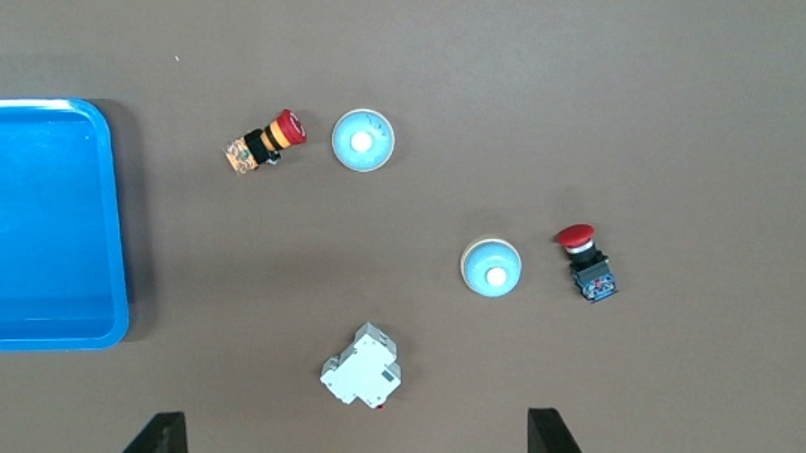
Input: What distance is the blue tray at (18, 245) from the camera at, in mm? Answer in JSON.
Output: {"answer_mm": 619}
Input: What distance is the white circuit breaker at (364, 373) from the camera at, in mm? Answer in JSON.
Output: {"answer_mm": 612}
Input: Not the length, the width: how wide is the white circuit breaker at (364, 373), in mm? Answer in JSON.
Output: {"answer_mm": 84}
